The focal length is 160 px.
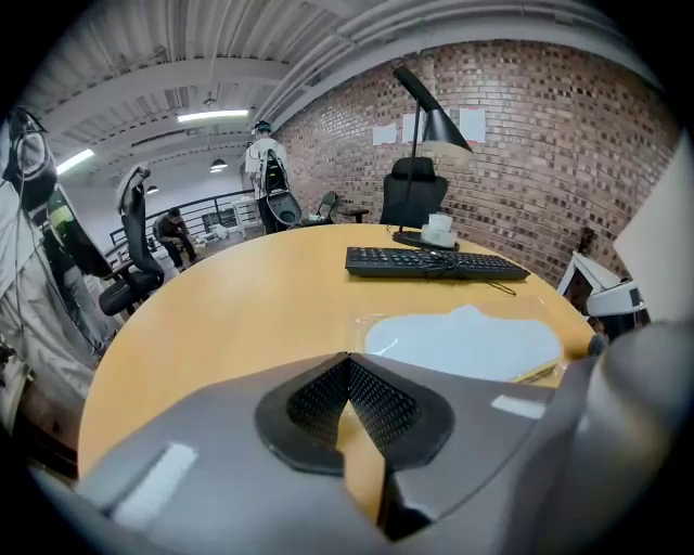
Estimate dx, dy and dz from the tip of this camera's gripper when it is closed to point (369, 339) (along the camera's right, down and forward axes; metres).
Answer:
(0.014, 0.009, 0.041)

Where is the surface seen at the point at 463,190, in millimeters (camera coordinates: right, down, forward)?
(1007, -733, 1134)

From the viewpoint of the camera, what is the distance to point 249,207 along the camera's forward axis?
3477 millimetres

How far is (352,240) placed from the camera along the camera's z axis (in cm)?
51.5

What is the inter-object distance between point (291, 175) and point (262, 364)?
3.928m

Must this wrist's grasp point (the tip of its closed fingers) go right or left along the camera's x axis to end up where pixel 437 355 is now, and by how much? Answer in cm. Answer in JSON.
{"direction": "right", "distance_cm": 7.7}

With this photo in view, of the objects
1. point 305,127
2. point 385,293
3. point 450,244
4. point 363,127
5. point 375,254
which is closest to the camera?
point 385,293

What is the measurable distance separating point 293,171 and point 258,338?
378.6 cm

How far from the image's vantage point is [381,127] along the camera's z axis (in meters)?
1.422

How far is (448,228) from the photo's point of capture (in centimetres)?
44.2

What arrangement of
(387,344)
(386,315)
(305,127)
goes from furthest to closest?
(305,127)
(386,315)
(387,344)

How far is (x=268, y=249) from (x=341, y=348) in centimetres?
40.1

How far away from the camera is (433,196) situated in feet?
3.465

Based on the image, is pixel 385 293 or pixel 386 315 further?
pixel 385 293

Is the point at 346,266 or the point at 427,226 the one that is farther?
the point at 427,226

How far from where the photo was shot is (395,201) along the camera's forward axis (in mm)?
1251

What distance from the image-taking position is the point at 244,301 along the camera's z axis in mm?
253

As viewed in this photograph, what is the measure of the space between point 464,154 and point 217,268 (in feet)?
2.397

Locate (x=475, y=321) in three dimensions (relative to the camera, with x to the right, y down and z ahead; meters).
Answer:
(0.146, 0.052, 0.154)

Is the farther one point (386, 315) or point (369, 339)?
point (386, 315)

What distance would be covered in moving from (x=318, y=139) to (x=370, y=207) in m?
1.559

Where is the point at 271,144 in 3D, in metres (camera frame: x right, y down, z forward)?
(-0.832, -1.462, 1.443)

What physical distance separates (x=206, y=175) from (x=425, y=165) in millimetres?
5701

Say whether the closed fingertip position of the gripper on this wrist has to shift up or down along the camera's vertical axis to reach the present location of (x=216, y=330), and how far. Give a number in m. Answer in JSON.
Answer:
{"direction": "down", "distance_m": 0.027}

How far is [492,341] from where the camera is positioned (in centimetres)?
13.2

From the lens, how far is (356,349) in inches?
7.00

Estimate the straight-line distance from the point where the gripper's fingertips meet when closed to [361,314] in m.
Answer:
0.118
